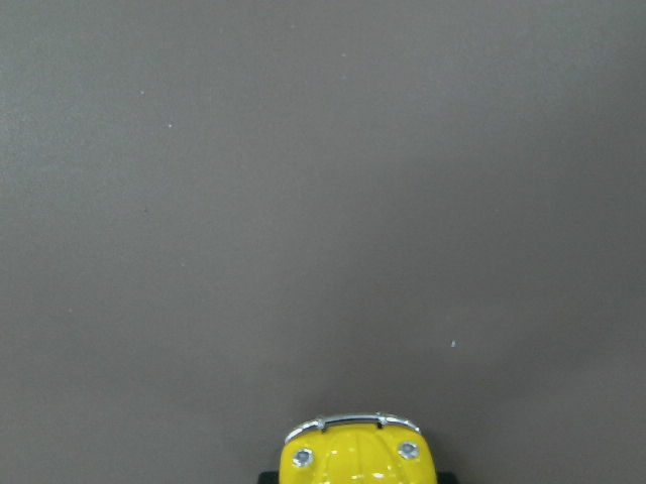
(1) At which pixel can you see the yellow nose, and how far away, in inches?
Solution: 354,460, 5.3 in
(2) How far does the point at 119,366 lie from the point of view of this shot in inches?
Solution: Roughly 6.7 in.
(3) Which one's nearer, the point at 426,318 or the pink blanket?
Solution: Pink blanket not visible.
(4) Range to the point at 478,411 in inches?
Solution: Roughly 6.8 in.
